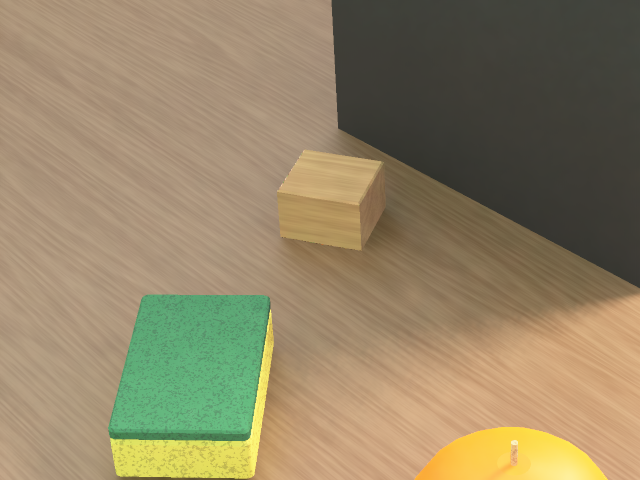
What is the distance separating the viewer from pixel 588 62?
28.46 inches

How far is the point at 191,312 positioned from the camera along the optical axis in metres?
0.721

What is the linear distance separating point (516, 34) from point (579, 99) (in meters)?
0.044

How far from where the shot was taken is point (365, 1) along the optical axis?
2.702 ft

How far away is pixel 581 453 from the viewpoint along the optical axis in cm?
58.5

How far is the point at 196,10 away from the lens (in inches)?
39.83

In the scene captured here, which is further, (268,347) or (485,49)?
(485,49)

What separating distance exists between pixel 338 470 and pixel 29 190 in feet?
0.898

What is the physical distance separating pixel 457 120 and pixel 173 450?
0.803 ft

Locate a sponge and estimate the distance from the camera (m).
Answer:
(193, 387), 0.680 m

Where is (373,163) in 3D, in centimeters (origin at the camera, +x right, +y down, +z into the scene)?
(2.7, -3.9, 80.9)

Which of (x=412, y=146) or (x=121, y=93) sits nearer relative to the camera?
(x=412, y=146)

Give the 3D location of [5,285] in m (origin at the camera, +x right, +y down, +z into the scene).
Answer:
(-0.155, 0.022, 0.792)

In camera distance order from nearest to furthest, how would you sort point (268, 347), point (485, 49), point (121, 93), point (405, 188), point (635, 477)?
point (635, 477) → point (268, 347) → point (485, 49) → point (405, 188) → point (121, 93)

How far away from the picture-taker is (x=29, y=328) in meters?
0.764

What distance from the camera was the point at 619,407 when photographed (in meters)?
0.699

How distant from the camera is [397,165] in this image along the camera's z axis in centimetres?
85.9

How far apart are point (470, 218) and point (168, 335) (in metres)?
0.187
